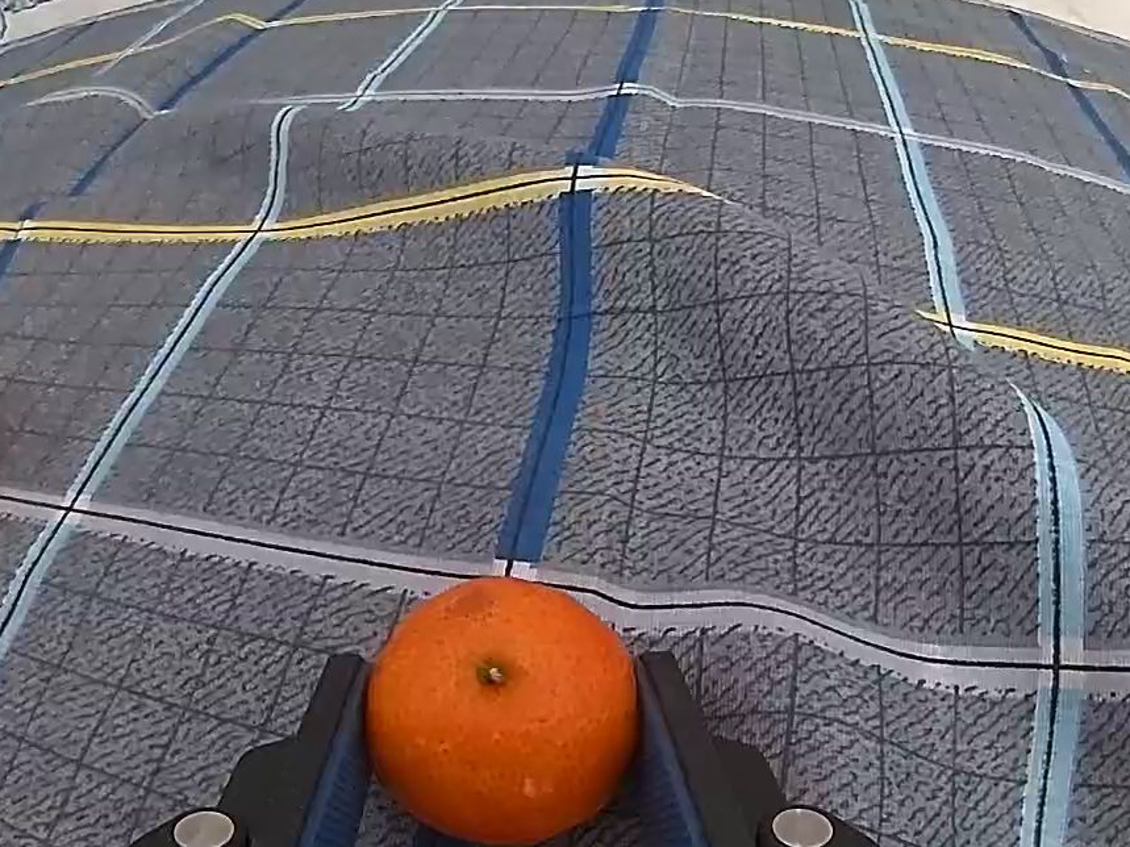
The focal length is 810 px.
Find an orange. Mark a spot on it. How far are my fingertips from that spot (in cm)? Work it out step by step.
Where the fingertips would meet: pixel (502, 687), depth ≈ 12.9 cm
Orange: pixel (503, 699), depth ≈ 10.0 cm
Ahead = object depth − fingertip depth = 10.0 − 12.9 = -2.9 cm
Right of the fingertips ≈ 0.0 cm
Down from the fingertips ≈ -0.7 cm
Straight-line distance = √(ahead² + right² + down²) = √((-2.9)² + 0.0² + (-0.7)²) = 3.0 cm
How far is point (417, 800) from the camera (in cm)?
10.1
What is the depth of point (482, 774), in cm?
9.7
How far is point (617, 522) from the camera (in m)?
0.150
